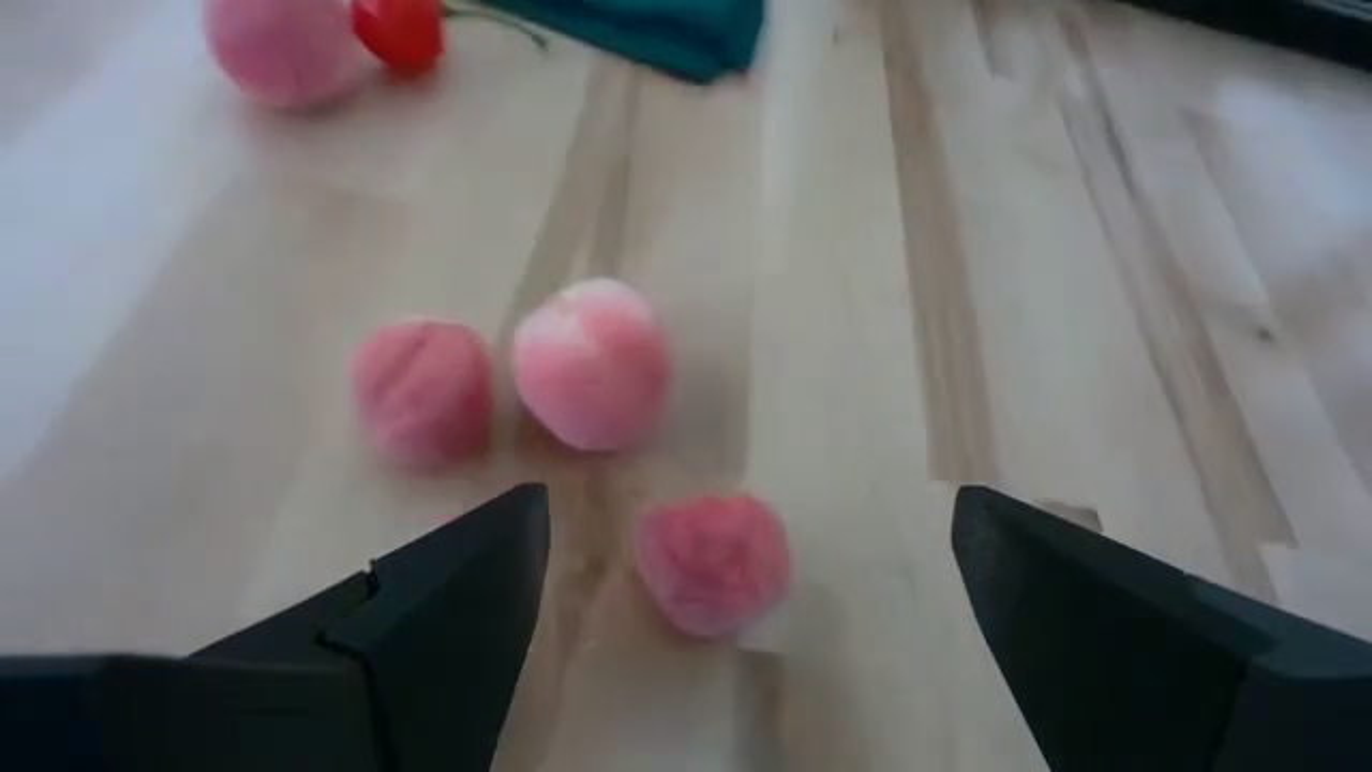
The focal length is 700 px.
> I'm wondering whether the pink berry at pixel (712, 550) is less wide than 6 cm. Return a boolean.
true
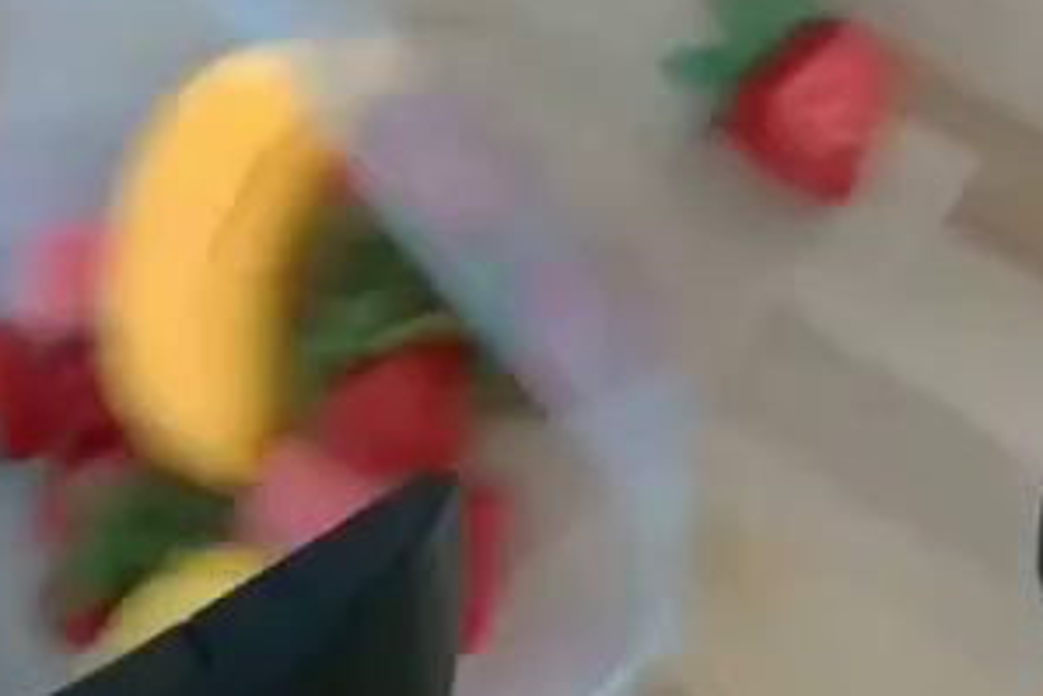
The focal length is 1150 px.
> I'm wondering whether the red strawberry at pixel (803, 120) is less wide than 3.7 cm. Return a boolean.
true
